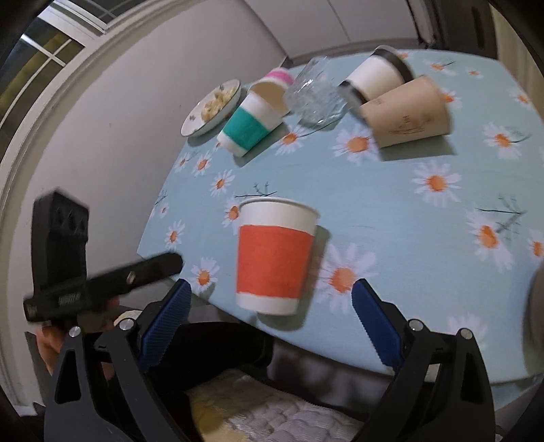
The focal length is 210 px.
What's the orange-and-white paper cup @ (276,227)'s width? 6.0 cm
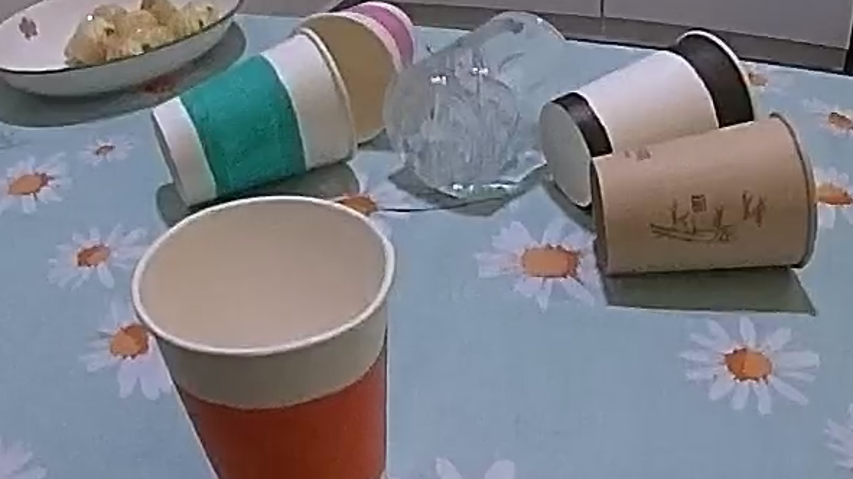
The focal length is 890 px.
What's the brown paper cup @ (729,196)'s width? 5.7 cm
